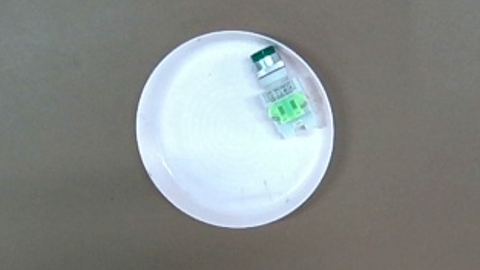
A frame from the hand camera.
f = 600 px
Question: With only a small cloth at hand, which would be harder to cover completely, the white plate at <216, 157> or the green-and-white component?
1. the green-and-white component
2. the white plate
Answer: 2

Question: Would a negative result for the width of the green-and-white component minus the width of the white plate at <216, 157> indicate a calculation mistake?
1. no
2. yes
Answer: 1

